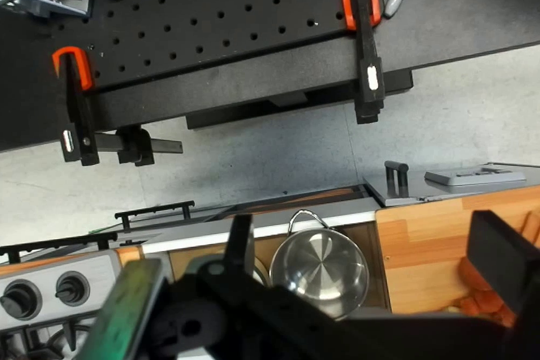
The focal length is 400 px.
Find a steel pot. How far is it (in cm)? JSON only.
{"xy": [325, 259], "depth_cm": 53.7}
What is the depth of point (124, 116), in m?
0.393
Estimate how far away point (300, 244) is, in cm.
53.5
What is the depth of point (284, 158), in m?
1.113
